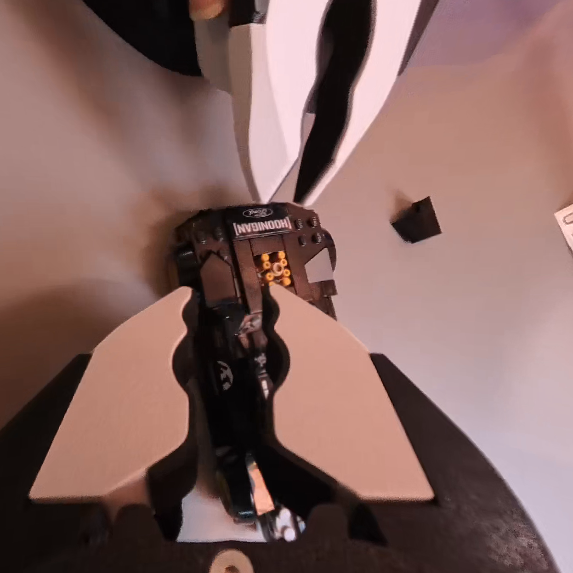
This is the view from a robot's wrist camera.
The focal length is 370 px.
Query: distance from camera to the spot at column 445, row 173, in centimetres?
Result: I'd say 27.7 centimetres.
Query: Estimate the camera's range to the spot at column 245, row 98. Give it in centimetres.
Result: Roughly 12.2 centimetres from the viewpoint.
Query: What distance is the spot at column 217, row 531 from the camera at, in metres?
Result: Maybe 0.160 metres.
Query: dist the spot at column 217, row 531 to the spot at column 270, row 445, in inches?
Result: Straight line: 5.0 inches.
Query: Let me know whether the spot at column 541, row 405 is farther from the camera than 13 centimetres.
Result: Yes
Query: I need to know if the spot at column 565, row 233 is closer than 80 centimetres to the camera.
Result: Yes
